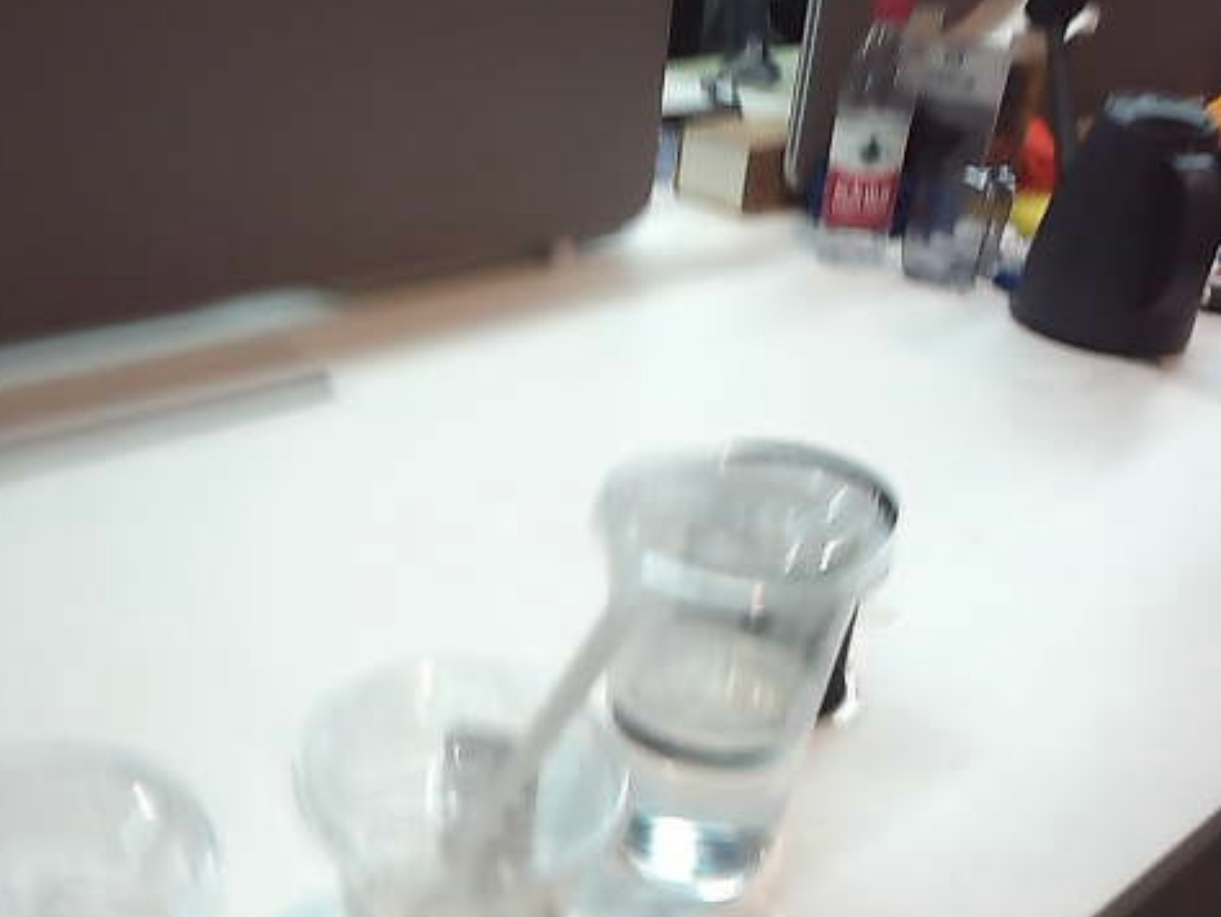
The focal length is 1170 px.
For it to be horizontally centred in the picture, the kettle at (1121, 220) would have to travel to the left.
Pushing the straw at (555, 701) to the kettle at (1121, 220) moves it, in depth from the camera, farther
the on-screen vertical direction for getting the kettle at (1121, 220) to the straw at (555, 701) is down
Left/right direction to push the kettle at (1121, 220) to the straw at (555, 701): left.
